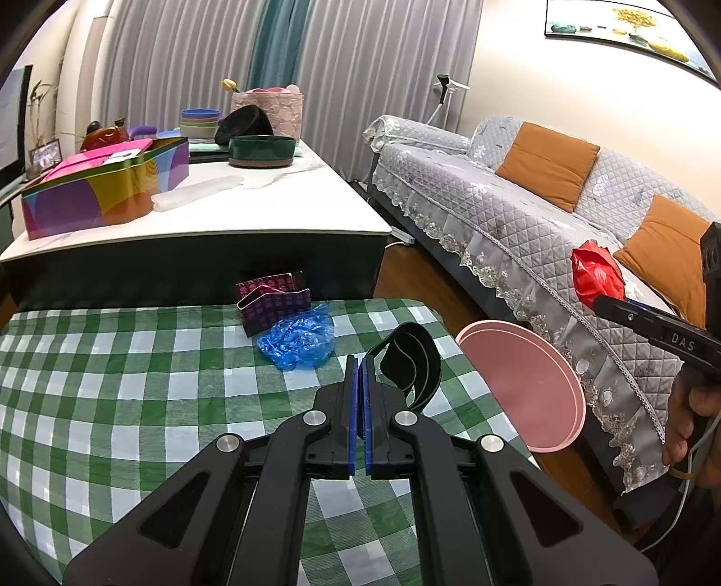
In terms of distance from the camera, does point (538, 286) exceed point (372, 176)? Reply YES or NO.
NO

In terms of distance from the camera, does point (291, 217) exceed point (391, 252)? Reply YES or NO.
NO

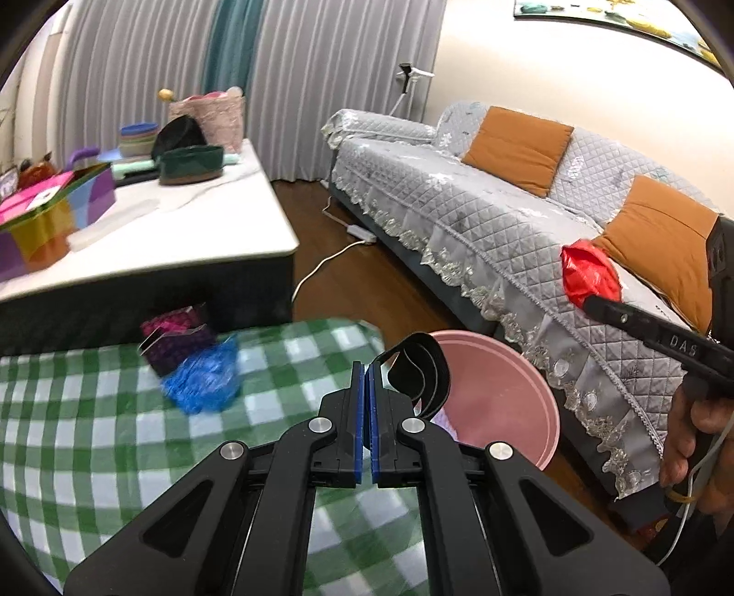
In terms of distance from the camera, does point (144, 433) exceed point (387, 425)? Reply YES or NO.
YES

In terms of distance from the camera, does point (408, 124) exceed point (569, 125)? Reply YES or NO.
YES

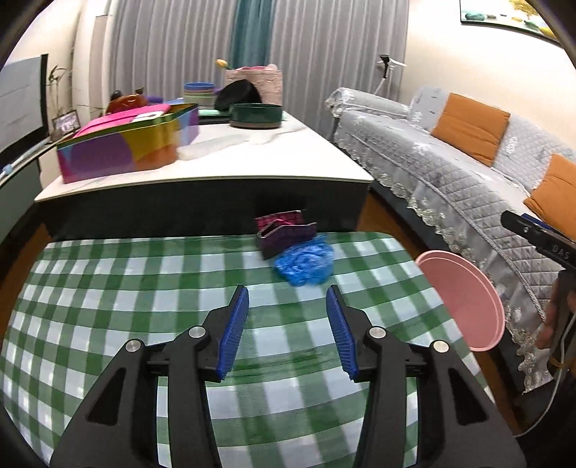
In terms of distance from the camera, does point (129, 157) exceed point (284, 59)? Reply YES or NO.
NO

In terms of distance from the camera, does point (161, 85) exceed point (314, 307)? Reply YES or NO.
YES

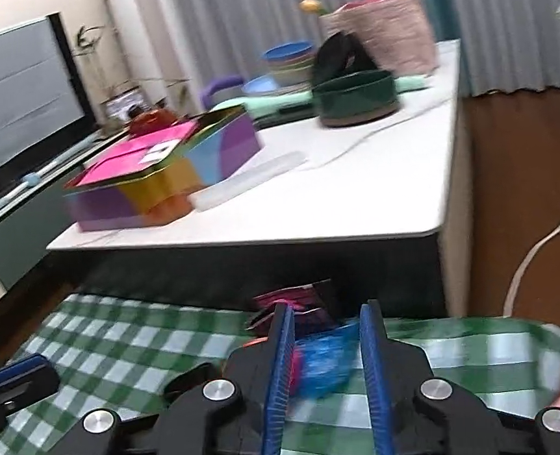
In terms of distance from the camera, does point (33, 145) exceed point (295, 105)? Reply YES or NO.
YES

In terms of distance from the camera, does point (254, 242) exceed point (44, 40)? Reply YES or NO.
NO

